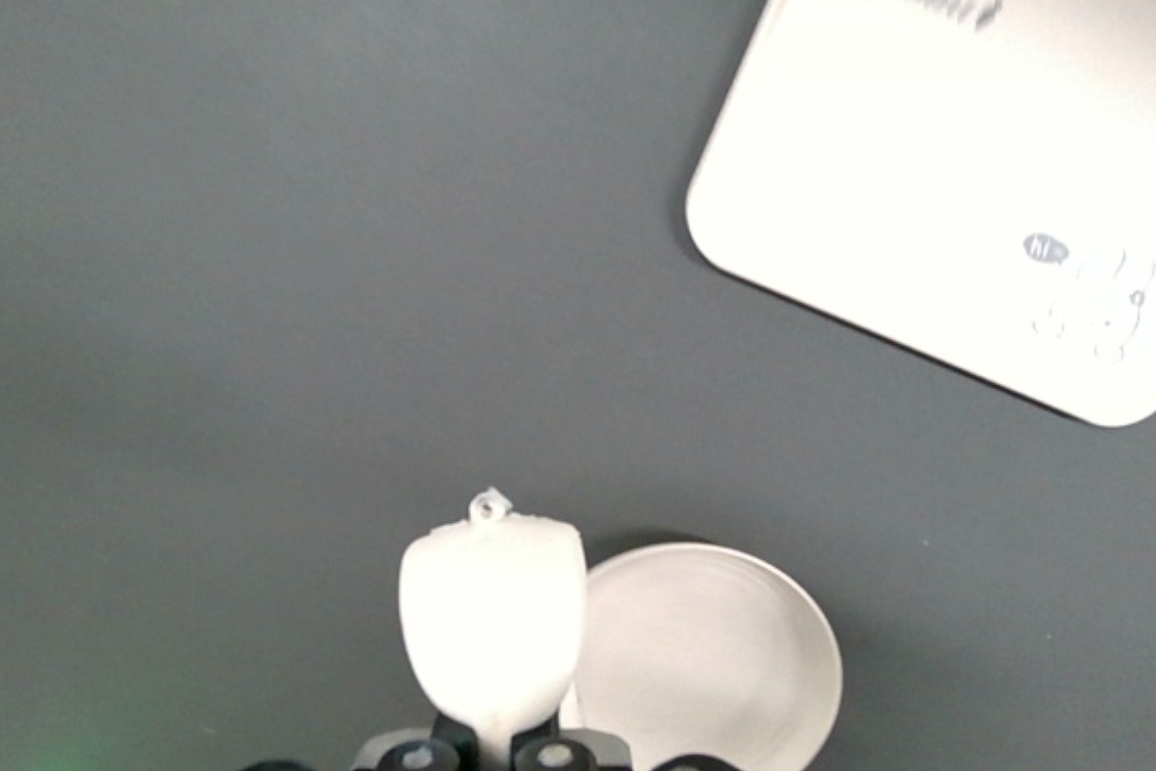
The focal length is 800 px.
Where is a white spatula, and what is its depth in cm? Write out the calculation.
Position in the image: (492, 632)
Opposite edges: (416, 674), (571, 674)
Span in the image = 571 - 416 = 155 px
Actual span ~ 2.7 cm
Distance from the camera = focal length * actual span / span in the image = 800 * 2.7 / 155 = 13.9 cm
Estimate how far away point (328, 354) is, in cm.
47.6
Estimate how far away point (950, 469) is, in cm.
48.3
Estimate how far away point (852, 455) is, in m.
0.482
